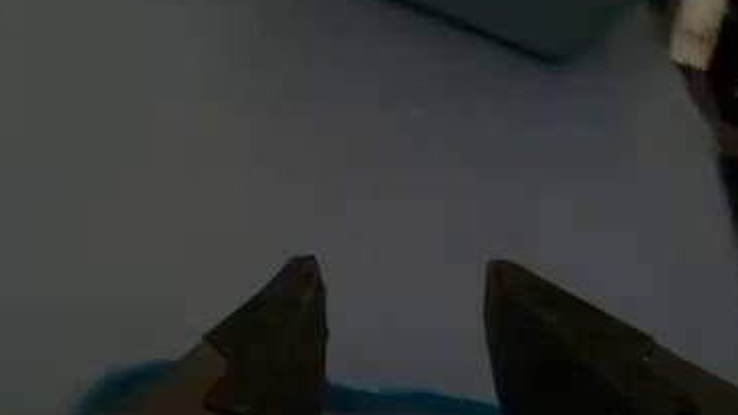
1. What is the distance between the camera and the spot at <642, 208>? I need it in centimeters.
29.8 cm
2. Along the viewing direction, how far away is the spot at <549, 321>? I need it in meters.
0.083 m
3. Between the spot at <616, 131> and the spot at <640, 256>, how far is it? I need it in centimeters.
7.6 cm
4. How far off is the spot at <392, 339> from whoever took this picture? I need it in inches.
8.8 in
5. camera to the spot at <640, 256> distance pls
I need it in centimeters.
27.9 cm
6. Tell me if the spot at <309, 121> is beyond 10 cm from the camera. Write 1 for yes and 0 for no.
1
